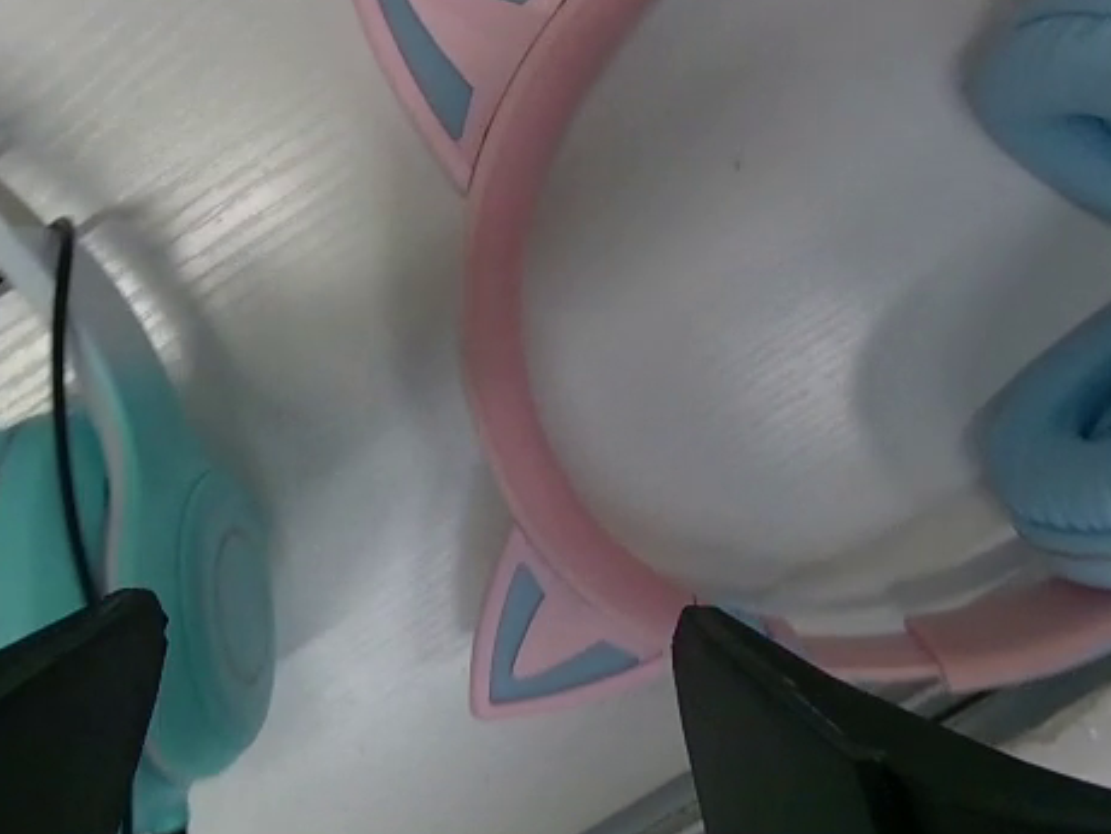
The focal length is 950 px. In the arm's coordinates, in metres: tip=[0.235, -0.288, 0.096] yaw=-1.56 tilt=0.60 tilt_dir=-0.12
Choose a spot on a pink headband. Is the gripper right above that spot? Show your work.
Pink headband: at (495, 22)
Where the gripper would land: (395, 477)
Gap right in the image ~ 0.019 m
Gap up in the image ~ 0.098 m
Image right, in the arm's axes = (cos(yaw), sin(yaw)) = (cos(-1.56), sin(-1.56)) = (0.011, -1.000)
Image up, in the arm's axes = (-sin(yaw), cos(yaw)) = (1.000, 0.011)
Move = gap right * image right + gap up * image up = 0.019 * (0.011, -1.000) + 0.098 * (1.000, 0.011) = (0.098, -0.018) m
Target = tip + move = (0.235, -0.288) + (0.098, -0.018) = (0.333, -0.306) m
Length of the move = sqrt(0.098**2 + (-0.018)**2) = 0.100 m
Lined up (within 0.02 m)? 0.100 >= 0.02, so no
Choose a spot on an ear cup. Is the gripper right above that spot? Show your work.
Ear cup: at (1102, 442)
Where the gripper would land: (395, 477)
Gap right in the image ~ 0.146 m
Gap up in the image ~ 0.017 m
Image right, in the arm's axes = (cos(yaw), sin(yaw)) = (cos(-1.56), sin(-1.56)) = (0.011, -1.000)
Image up, in the arm's axes = (-sin(yaw), cos(yaw)) = (1.000, 0.011)
Move = gap right * image right + gap up * image up = 0.146 * (0.011, -1.000) + 0.017 * (1.000, 0.011) = (0.019, -0.146) m
Target = tip + move = (0.235, -0.288) + (0.019, -0.146) = (0.254, -0.434) m
Length of the move = sqrt(0.019**2 + (-0.146)**2) = 0.147 m
Lined up (within 0.02 m)? 0.147 >= 0.02, so no
